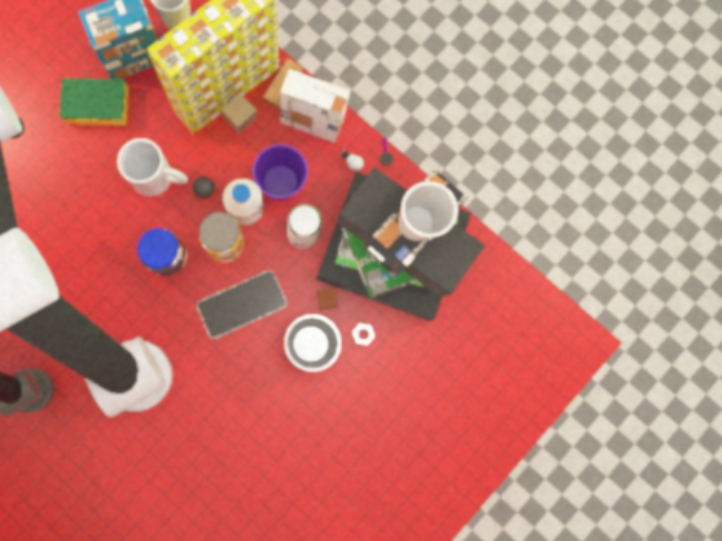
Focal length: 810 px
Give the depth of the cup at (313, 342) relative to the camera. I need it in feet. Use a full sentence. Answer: From where the picture was taken, the cup at (313, 342) is about 4.5 ft away.
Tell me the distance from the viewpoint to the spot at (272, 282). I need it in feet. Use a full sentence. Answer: From the look of it, the spot at (272, 282) is 4.5 ft from the camera.
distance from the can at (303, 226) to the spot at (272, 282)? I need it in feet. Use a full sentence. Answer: The distance of the can at (303, 226) from the spot at (272, 282) is about 0.5 ft.
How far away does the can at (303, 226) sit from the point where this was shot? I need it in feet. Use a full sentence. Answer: The distance between the lens and the can at (303, 226) is 4.1 ft.
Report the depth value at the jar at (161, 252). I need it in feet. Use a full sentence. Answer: The distance from the camera to the jar at (161, 252) is 4.1 ft.
